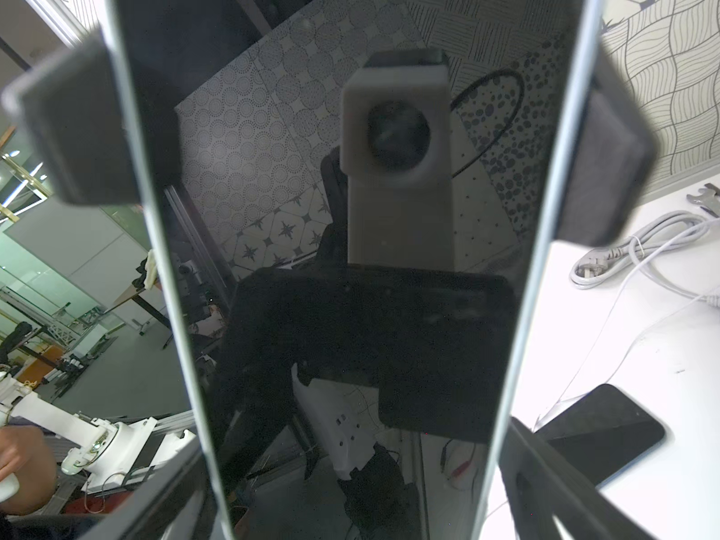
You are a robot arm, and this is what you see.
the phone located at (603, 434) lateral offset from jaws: right by 27 cm
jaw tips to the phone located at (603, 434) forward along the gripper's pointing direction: 16 cm
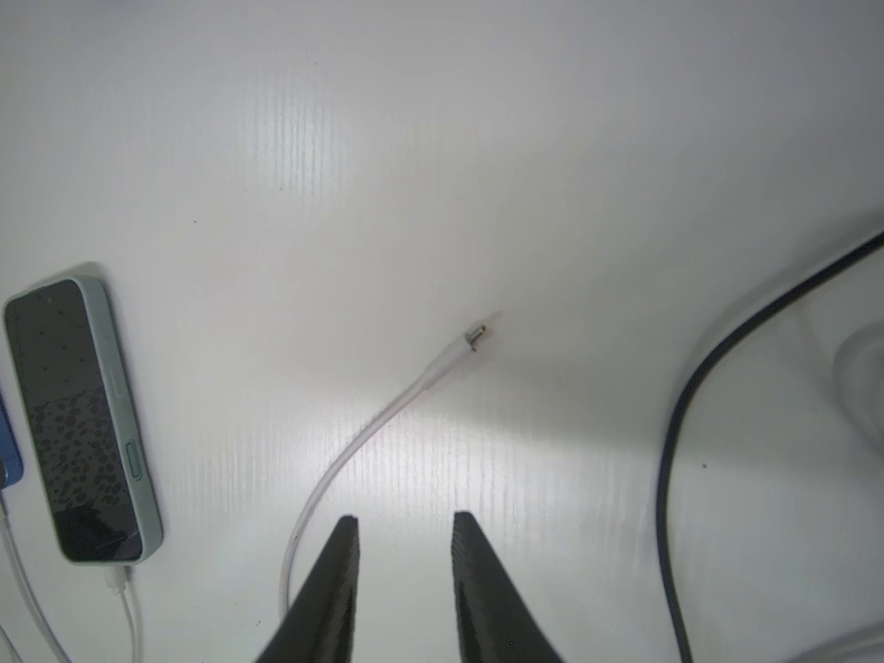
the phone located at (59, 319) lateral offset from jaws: left by 19 cm
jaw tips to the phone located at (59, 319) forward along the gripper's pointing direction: 12 cm
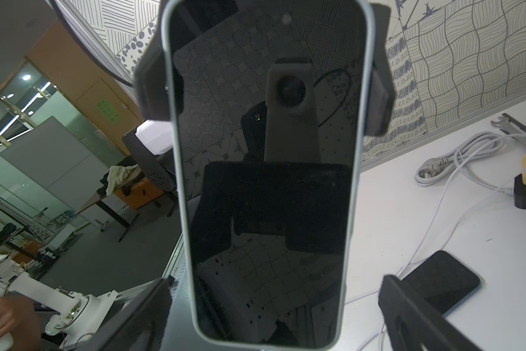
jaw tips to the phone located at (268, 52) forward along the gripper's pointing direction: 3 cm
